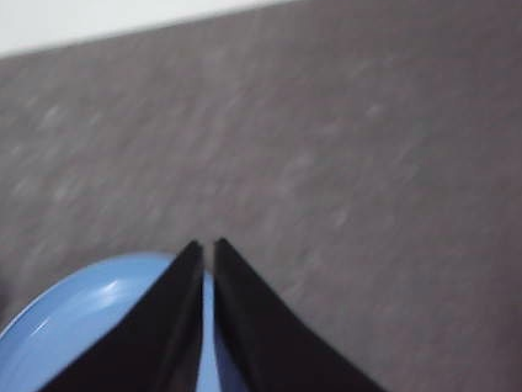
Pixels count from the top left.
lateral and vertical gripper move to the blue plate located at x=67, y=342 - Left by 103 millimeters, then down by 227 millimeters.
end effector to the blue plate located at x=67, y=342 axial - 223 millimeters.
